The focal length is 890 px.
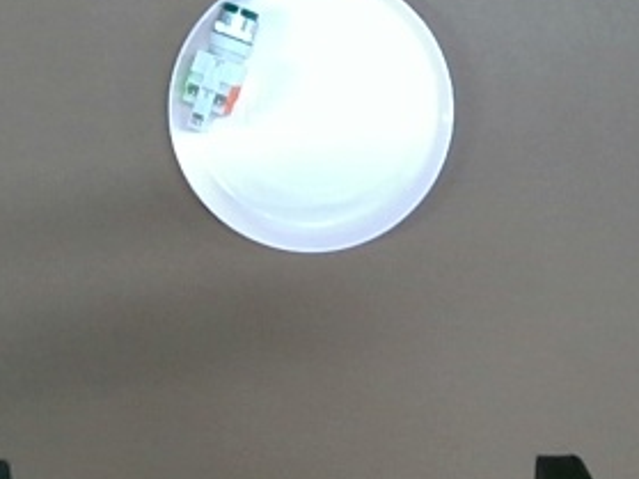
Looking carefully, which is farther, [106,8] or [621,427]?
[621,427]

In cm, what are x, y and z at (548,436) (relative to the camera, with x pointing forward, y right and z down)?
(62.2, 15.8, 13.4)

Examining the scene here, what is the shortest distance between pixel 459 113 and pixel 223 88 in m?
0.156

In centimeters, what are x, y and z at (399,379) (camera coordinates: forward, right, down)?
(61.7, 5.5, 9.4)

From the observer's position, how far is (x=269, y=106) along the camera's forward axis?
582mm

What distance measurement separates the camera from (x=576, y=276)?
1.967 feet

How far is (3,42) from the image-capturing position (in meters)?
0.583

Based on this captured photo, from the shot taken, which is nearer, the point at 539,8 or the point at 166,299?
the point at 539,8

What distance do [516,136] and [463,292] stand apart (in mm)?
111

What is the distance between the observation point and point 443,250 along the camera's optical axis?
1.965 feet

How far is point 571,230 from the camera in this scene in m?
0.594

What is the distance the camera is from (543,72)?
22.61 inches

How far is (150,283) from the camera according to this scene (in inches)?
24.03

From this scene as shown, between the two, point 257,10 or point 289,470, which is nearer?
point 257,10

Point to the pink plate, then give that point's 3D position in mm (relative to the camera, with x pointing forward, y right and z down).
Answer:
(340, 150), at (586, 14, -60)

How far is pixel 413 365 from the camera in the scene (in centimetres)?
61.5

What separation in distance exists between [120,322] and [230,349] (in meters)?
0.077

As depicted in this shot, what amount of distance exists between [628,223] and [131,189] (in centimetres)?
33.4
